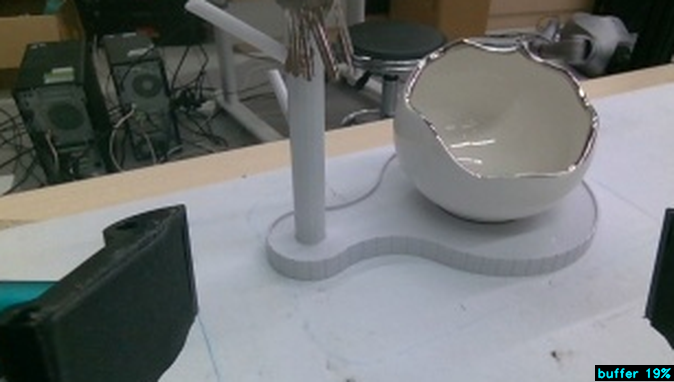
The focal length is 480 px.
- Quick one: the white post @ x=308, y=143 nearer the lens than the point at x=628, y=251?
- yes
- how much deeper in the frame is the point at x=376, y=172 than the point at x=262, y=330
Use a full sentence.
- The front-to-back separation from the point at x=262, y=330 back to the point at x=376, y=172 is 12.6 centimeters.
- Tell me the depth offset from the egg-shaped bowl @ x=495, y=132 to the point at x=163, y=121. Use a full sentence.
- The additional distance from the camera to the point at x=163, y=121, beyond the egg-shaped bowl @ x=495, y=132, is 126.8 centimeters.
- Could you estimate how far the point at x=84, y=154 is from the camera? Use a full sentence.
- Judging by eye, the point at x=84, y=154 is 143.5 centimeters from the camera.
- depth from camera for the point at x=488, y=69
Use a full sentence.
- The range from the camera to the point at x=488, y=69 is 34.3 centimeters.
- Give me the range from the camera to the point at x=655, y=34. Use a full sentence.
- The distance between the lens and the point at x=655, y=34 is 122.8 centimeters.
